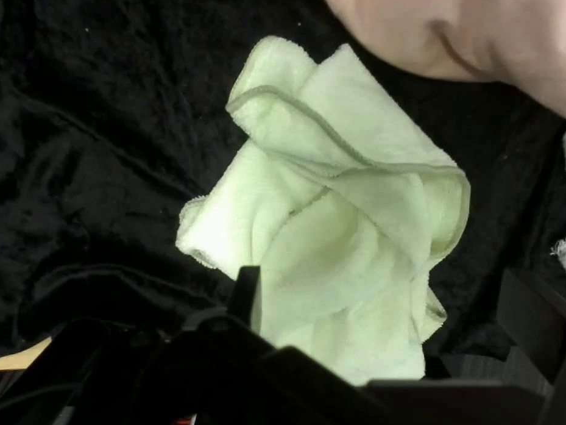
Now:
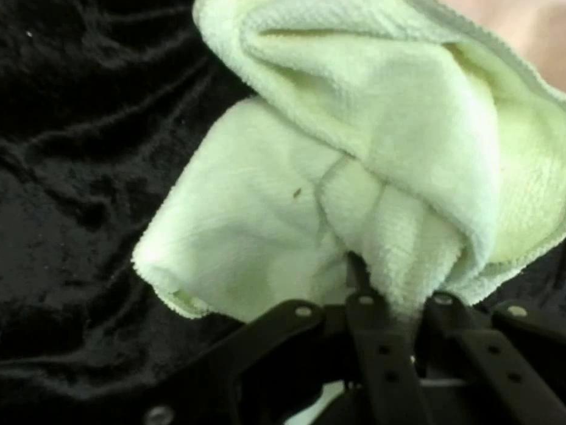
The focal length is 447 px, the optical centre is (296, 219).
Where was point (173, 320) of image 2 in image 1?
hidden
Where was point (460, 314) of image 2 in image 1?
on the gripper
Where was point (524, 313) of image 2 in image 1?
on the gripper
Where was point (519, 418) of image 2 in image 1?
on the gripper
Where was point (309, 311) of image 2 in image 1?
on the gripper
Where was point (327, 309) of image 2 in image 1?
on the gripper
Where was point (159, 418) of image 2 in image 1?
on the gripper
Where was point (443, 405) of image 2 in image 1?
on the gripper
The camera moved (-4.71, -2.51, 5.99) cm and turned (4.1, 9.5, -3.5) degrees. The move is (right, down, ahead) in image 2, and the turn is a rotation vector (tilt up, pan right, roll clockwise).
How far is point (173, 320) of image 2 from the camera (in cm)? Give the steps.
Same point in image 1: hidden, so can't triangulate
Depth ≈ 22.9 cm
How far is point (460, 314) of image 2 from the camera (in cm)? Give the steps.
Same point in image 1: it moves with the camera, so can't triangulate
Depth ≈ 12.1 cm
